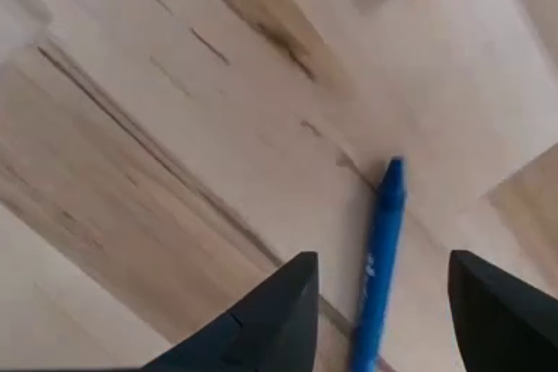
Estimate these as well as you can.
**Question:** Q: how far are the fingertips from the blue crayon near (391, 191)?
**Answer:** About 2.7 cm

